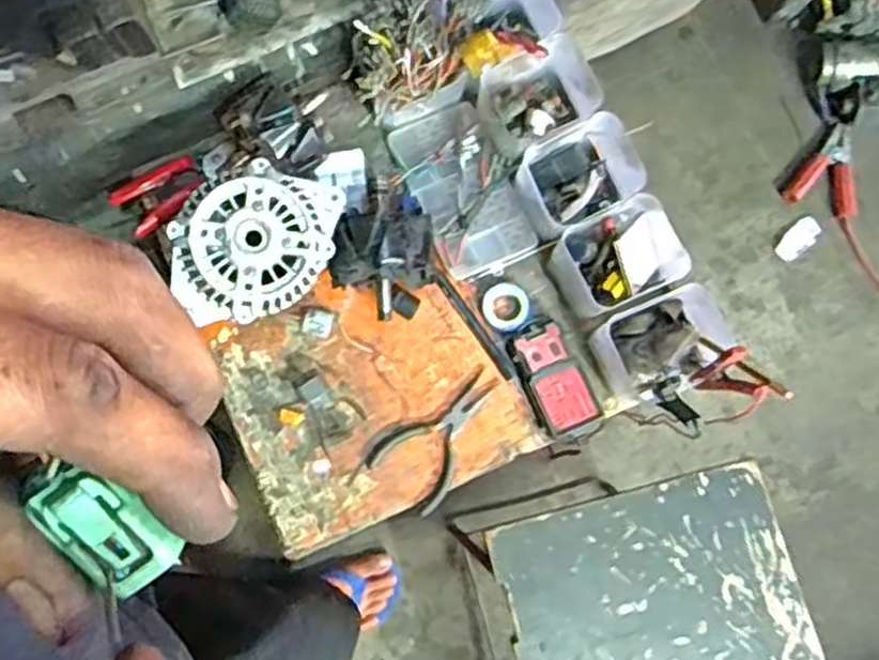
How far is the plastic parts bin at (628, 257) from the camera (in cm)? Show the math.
Edges: (557, 287), (676, 231)
Real span across the line of sight ≈ 13.0 cm
Apparent span = √((676 − 557)² + (287 − 231)²) = 132 px
Focal length ≈ 810 px
Depth = focal length × real span / apparent span = 810 × 13.0 / 132 = 79.8 cm
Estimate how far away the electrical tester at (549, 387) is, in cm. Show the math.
Edges: (526, 328), (578, 432)
Real span across the line of sight ≈ 11.7 cm
Apparent span = √((578 − 526)² + (432 − 328)²) = 116 px
Depth = focal length × real span / apparent span = 810 × 11.7 / 116 = 81.7 cm
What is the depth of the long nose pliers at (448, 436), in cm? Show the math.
Edges: (483, 371), (417, 515)
Real span across the line of sight ≈ 15.9 cm
Apparent span = √((483 − 417)² + (515 − 371)²) = 158 px
Depth = focal length × real span / apparent span = 810 × 15.9 / 158 = 81.5 cm
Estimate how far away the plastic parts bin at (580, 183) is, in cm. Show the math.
Edges: (520, 204), (633, 143)
Real span across the line of sight ≈ 12.9 cm
Apparent span = √((633 − 520)² + (204 − 143)²) = 128 px
Depth = focal length × real span / apparent span = 810 × 12.9 / 128 = 81.6 cm
